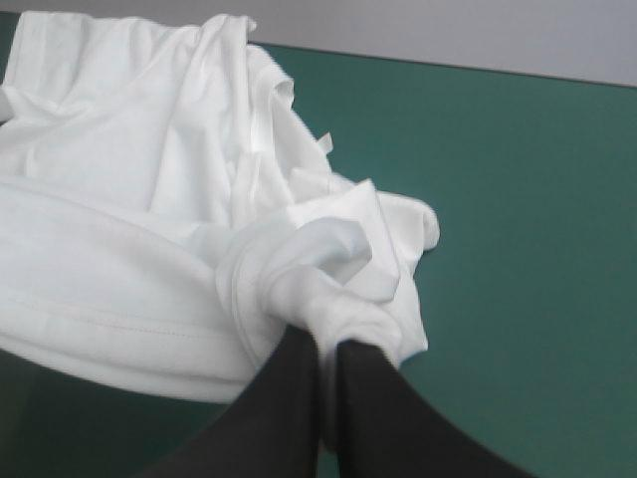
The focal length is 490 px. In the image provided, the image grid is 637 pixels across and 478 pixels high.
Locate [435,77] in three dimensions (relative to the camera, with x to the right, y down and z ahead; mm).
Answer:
(103, -121, 431)

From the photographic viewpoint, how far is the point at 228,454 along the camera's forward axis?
0.064 m

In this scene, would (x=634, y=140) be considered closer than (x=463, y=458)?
No

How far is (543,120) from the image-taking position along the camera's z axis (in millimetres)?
414

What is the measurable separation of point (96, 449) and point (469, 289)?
11.20 inches

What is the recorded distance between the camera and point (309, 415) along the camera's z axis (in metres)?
0.079

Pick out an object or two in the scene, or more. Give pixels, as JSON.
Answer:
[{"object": "T-shirt", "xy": [129, 199]}]

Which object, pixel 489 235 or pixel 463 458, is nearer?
pixel 463 458

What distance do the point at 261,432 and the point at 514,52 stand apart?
1.454ft

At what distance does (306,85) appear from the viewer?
0.430 metres

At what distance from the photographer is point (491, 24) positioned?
445 mm

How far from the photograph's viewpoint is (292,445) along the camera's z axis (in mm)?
67

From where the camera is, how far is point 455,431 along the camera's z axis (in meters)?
0.071

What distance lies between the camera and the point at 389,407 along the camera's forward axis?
7.7 centimetres

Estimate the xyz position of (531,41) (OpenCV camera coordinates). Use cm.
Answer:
(18.9, -15.4, 43.9)

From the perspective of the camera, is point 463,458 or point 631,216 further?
point 631,216

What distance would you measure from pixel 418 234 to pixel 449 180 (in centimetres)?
6.0

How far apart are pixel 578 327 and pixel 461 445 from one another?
0.337 metres
